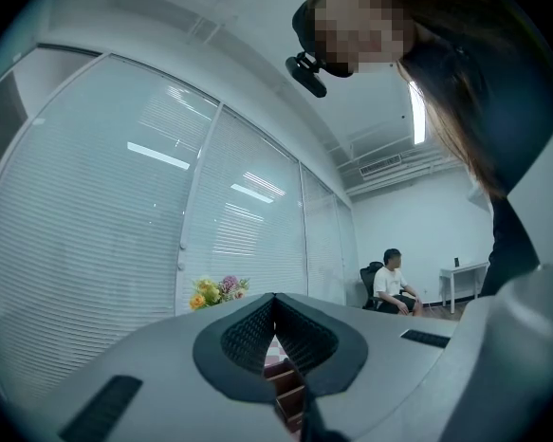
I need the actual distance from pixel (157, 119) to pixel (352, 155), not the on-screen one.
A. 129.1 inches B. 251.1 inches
A.
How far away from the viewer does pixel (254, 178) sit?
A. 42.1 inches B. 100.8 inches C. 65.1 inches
A.
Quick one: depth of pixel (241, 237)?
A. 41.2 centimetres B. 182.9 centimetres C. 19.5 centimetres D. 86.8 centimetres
D.
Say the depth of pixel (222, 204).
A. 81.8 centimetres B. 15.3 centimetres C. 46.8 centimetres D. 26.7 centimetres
A.
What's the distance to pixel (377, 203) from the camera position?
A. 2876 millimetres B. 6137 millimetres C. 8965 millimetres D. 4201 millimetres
A.
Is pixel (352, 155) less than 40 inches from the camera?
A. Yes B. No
B.
